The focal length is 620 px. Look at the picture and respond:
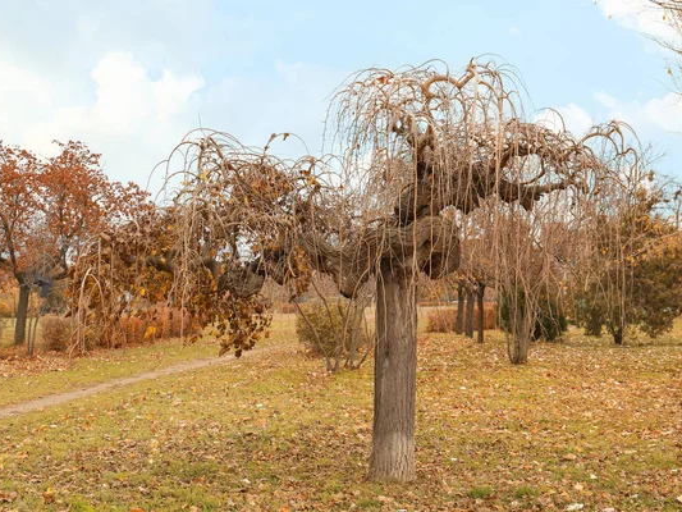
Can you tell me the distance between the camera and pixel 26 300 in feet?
67.3

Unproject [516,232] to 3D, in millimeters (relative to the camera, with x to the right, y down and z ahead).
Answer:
(1426, -193, 5053)

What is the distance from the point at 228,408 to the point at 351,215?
567 cm

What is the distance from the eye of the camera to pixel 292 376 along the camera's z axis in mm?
13463

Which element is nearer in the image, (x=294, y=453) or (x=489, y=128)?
(x=489, y=128)

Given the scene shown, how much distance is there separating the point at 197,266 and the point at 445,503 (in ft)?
10.1

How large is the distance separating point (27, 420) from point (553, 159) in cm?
861

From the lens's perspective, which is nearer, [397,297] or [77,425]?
[397,297]

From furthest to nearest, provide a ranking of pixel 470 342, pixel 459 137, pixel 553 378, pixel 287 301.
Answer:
1. pixel 470 342
2. pixel 553 378
3. pixel 287 301
4. pixel 459 137

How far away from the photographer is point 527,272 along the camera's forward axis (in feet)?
16.5

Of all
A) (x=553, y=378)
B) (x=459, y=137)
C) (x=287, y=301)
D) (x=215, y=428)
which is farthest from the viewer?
(x=553, y=378)

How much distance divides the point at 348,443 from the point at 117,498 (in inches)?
119

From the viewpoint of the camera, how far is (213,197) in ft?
18.1

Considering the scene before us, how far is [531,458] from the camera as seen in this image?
6.98m

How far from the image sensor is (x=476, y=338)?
828 inches

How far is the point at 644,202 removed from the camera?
6.20 m

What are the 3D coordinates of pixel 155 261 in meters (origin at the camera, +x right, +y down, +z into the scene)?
(-1.77, 0.05, 5.98)

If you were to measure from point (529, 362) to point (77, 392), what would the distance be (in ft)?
32.6

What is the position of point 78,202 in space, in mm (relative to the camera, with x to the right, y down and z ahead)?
(-8407, -1704, 20133)

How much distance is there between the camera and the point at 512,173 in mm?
5376

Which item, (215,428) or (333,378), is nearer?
(215,428)

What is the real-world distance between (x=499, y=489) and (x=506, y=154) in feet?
10.3

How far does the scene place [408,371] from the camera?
5.96 metres
